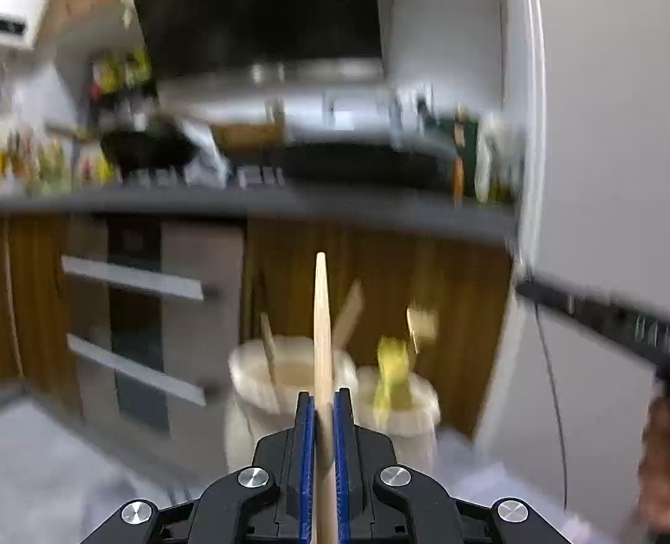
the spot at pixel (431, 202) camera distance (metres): 0.509
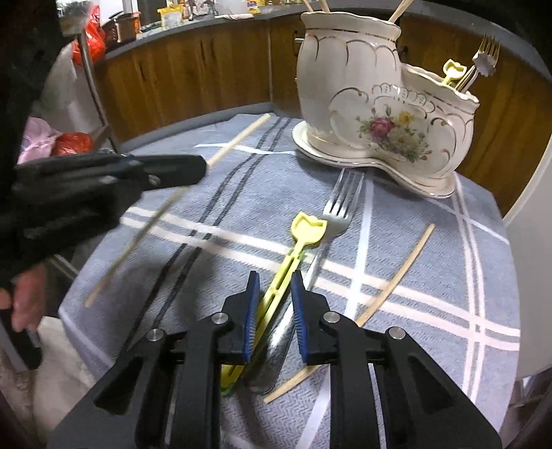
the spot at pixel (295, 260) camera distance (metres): 0.141
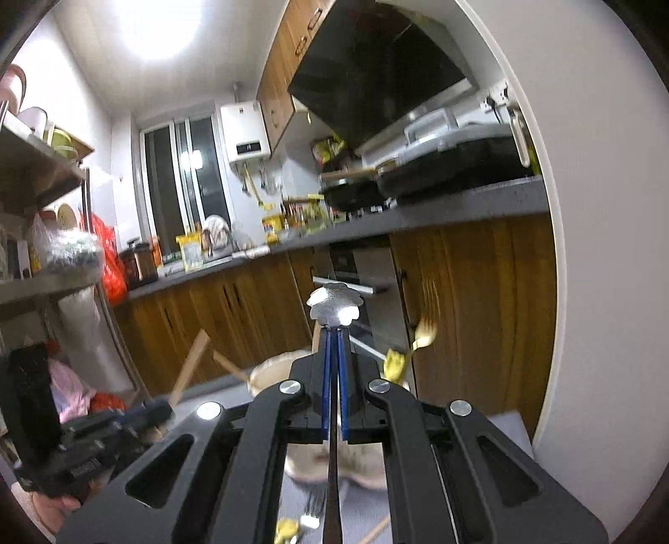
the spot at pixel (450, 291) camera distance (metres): 0.459
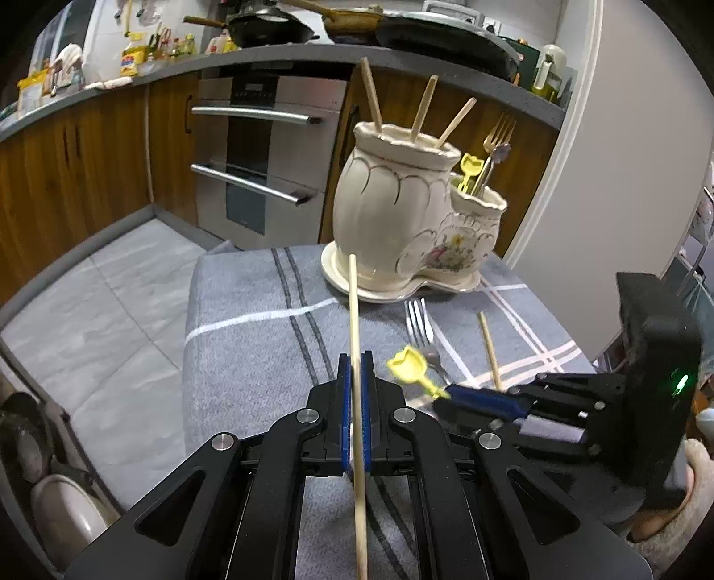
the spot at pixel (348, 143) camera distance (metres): 0.546
